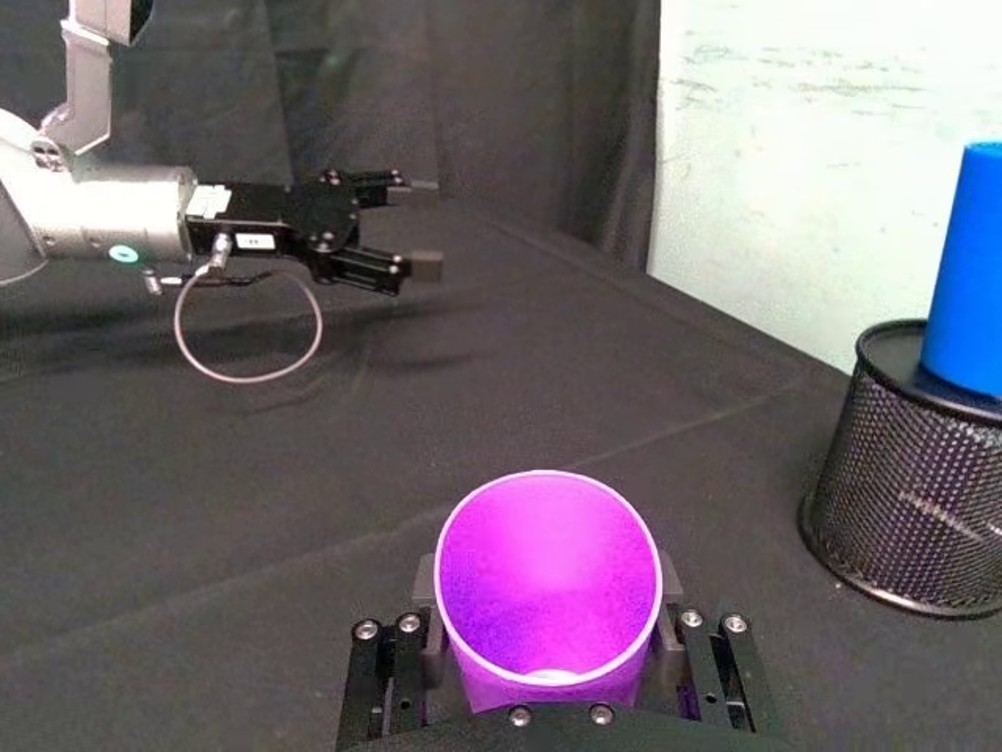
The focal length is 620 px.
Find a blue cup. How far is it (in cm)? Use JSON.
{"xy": [962, 351], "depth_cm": 22.4}
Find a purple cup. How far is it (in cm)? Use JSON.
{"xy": [548, 567], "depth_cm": 17.2}
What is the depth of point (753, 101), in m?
0.78
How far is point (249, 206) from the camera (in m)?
0.36
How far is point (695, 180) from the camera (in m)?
0.90
